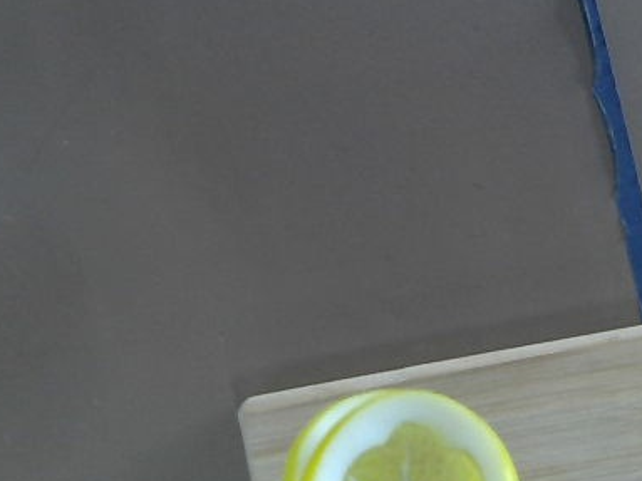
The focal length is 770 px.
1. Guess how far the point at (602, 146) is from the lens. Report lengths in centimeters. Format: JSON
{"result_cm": 30.3}
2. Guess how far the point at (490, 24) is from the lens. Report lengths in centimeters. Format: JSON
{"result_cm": 30.6}
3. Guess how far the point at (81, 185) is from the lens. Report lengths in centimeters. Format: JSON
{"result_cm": 33.2}
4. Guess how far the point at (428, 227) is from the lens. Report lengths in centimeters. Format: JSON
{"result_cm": 31.3}
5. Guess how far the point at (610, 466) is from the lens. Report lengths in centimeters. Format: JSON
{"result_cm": 29.1}
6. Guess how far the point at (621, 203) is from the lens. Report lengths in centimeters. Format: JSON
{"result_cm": 30.3}
